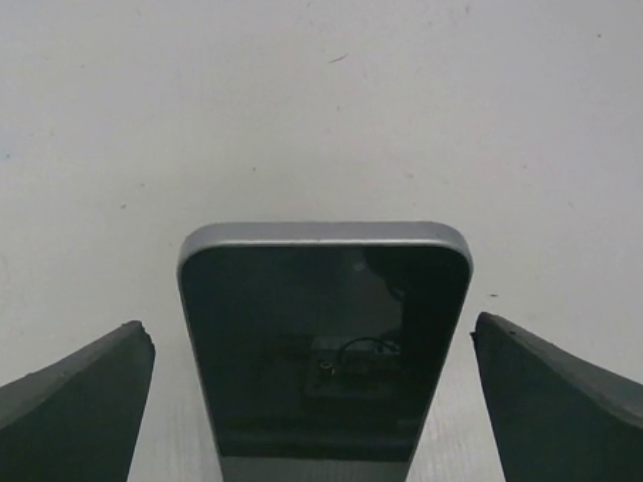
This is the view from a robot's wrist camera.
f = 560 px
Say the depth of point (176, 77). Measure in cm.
34.6 cm
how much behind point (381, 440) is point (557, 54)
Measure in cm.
16.7 cm
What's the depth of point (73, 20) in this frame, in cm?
35.9 cm
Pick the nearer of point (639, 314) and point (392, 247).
Point (392, 247)
